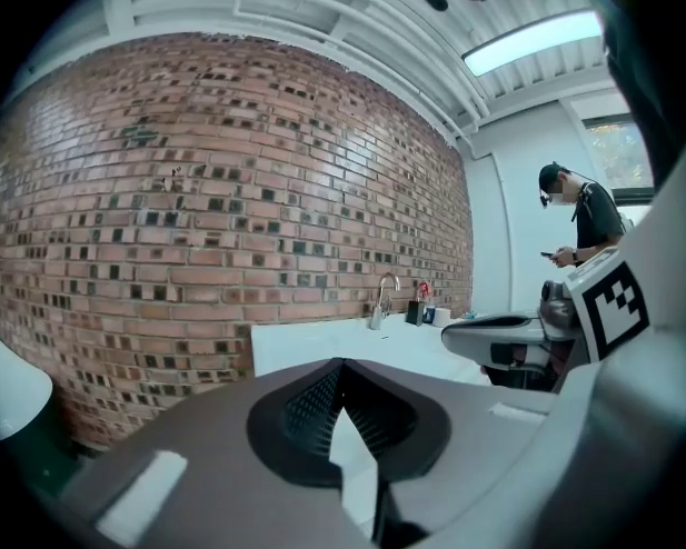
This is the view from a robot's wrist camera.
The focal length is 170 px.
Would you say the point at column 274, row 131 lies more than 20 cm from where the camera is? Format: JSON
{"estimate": true}

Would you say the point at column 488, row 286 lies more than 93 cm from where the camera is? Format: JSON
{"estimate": true}

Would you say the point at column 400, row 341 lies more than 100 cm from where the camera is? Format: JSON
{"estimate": false}

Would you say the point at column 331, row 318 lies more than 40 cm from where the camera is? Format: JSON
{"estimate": true}

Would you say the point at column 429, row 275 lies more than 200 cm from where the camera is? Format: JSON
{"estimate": false}

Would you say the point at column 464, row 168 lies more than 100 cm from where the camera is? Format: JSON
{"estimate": true}

